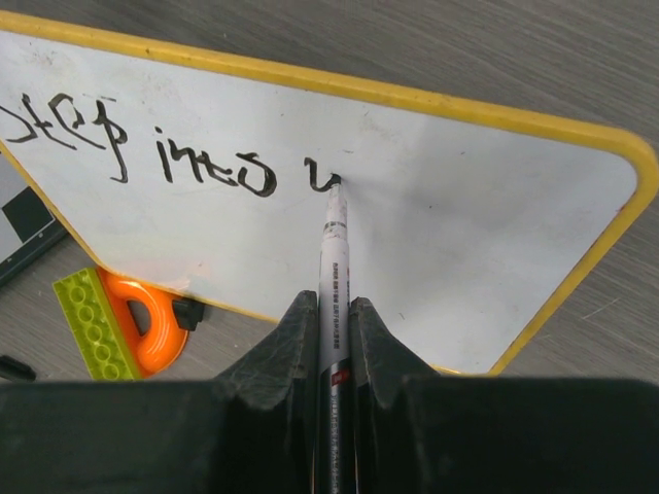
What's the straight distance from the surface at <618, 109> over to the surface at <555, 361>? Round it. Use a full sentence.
The surface at <555, 361> lies at a distance from the surface at <618, 109> of about 18 centimeters.
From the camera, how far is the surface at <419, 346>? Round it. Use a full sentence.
Measured from the camera, the surface at <419, 346> is 29 centimeters away.
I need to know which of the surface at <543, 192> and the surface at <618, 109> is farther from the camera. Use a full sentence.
Comparing the surface at <543, 192> with the surface at <618, 109>, the object at greater depth is the surface at <618, 109>.
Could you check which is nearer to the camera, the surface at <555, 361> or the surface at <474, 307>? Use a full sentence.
Comparing the surface at <555, 361> and the surface at <474, 307>, the smaller distance from the camera belongs to the surface at <474, 307>.
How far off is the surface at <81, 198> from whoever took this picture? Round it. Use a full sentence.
In this image, the depth of the surface at <81, 198> is roughly 27 centimeters.
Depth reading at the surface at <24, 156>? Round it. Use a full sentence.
Measured from the camera, the surface at <24, 156> is 25 centimeters away.
